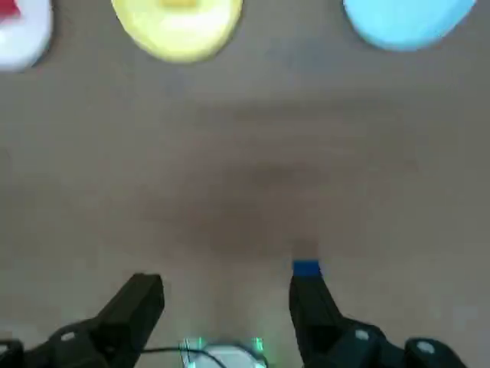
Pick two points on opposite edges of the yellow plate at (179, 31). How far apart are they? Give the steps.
Physical size ≈ 15.3 cm
Edges: (125, 31), (232, 31)
Apparent size = 232 - 125 = 107 px
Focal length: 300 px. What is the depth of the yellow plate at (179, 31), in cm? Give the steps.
Depth = focal length · physical size / apparent size = 300 · 15.3 / 107 = 42.9 cm
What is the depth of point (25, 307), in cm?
67.2
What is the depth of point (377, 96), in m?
0.458
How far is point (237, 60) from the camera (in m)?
0.447
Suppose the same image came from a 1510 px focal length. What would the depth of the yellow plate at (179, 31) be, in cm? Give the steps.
Depth = focal length · physical size / apparent size = 1510 · 15.3 / 107 = 215.9 cm
